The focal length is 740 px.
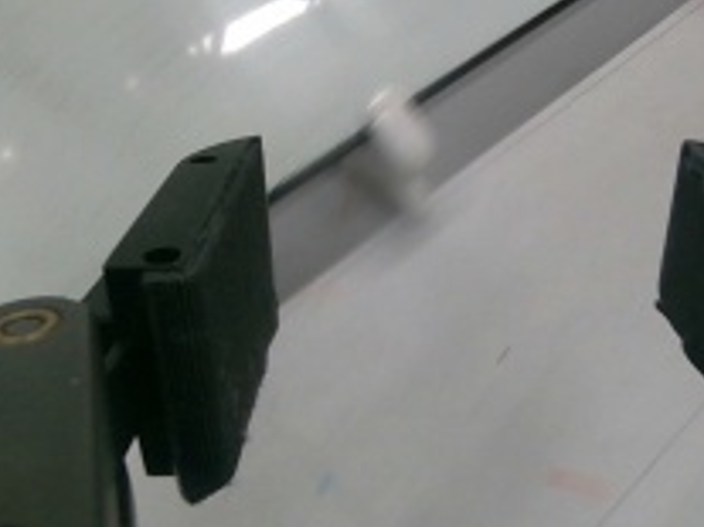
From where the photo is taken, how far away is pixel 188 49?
0.576ft

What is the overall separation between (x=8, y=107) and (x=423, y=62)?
10.1 cm

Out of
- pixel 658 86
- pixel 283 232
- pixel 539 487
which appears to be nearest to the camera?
pixel 539 487

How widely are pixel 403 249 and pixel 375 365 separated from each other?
1.44 inches

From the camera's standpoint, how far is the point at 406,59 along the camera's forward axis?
197mm

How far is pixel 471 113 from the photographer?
236 millimetres

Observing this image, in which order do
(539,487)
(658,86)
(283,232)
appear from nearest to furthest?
(539,487)
(283,232)
(658,86)

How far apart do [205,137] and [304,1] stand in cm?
4.4

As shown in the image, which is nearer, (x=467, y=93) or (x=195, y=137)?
(x=195, y=137)

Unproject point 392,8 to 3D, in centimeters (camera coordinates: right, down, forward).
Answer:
(1.1, -6.8, 19.6)

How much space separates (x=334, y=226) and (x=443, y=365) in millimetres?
54

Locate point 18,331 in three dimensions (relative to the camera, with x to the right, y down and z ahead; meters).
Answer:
(-0.034, 0.007, 0.078)

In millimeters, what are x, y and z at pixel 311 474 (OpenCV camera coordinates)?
(-9, 49, 171)

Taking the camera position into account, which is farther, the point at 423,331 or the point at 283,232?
the point at 283,232

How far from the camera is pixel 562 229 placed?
0.681 ft

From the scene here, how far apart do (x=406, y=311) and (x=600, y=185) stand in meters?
0.074

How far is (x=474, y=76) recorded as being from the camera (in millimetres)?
247

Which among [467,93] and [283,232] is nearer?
[283,232]

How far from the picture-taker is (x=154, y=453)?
0.284 feet

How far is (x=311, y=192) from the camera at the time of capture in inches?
8.72

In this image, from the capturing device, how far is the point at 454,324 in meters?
0.191

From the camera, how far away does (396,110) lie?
0.189 meters

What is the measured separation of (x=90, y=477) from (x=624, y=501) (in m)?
0.136
